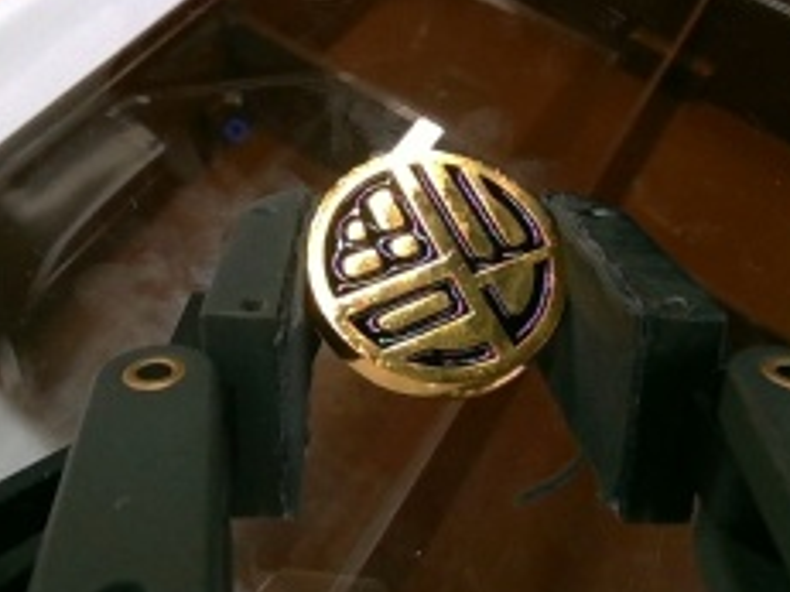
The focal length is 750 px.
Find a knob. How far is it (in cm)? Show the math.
Pixel: (432, 275)
Opposite edges: (346, 360), (517, 188)
Apparent size = sqrt((517 - 346)^2 + (360 - 188)^2) = 243 px
Real size ≈ 3.1 cm
Depth = focal length * real size / apparent size = 750 * 3.1 / 243 = 9.6 cm
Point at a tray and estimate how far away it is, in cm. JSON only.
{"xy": [747, 196], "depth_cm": 27.5}
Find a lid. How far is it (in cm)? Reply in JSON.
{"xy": [63, 22], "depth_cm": 29.1}
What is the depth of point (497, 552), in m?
0.20
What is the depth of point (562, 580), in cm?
20.0
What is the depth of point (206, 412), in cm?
6.3
